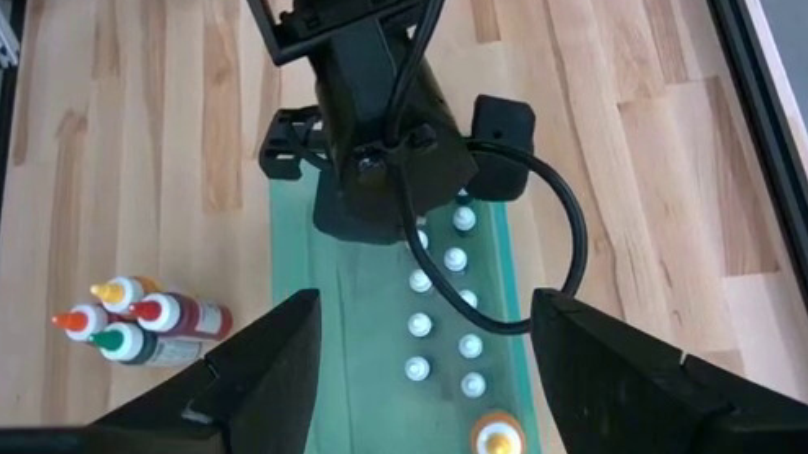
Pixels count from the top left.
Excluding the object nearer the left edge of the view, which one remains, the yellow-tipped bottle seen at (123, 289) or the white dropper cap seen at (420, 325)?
the white dropper cap
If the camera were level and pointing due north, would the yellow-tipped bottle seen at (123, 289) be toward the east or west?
west
